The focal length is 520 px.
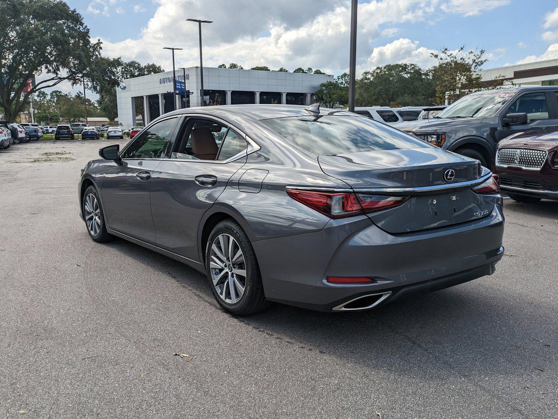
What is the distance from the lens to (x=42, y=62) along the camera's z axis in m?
52.8

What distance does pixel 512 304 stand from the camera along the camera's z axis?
4184 mm

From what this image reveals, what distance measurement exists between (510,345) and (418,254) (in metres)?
0.92

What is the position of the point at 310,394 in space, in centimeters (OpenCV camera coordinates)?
(17, 102, 286)

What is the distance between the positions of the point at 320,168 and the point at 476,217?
3.83 feet

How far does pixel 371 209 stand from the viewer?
125 inches

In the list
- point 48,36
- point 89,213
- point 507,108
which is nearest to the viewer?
point 89,213

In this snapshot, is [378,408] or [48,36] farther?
[48,36]

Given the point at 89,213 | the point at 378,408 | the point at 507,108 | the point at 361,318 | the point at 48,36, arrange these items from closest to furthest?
the point at 378,408
the point at 361,318
the point at 89,213
the point at 507,108
the point at 48,36

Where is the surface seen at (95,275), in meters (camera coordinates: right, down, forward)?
(-1.79, 0.65, 5.07)

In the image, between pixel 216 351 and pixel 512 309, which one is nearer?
pixel 216 351

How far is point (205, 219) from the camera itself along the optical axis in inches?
161

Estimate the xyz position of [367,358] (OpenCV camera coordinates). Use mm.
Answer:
(561, 945, 3293)

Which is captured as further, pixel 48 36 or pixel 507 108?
pixel 48 36

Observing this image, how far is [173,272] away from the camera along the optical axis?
5199 millimetres

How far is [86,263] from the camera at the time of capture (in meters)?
5.52

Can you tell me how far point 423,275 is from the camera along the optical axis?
3.29m

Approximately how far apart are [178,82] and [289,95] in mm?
21651

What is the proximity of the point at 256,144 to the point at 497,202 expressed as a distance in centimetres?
184

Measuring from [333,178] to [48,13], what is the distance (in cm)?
5877

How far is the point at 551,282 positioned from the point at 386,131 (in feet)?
6.77

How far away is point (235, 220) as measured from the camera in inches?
149

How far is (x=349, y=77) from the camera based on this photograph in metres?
14.2
